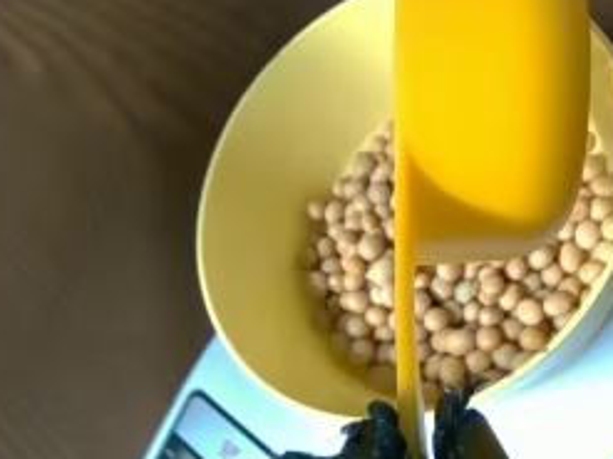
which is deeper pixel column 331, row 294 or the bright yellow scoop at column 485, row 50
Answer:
Pixel column 331, row 294
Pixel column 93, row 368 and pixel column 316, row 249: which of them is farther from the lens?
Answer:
Pixel column 93, row 368
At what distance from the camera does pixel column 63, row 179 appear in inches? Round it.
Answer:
Roughly 16 inches
